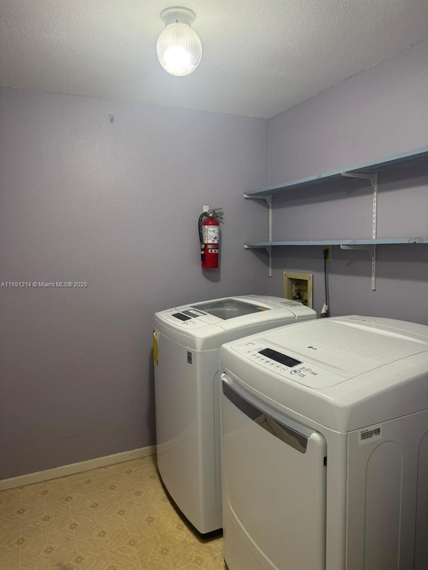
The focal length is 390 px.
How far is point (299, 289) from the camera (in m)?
2.660
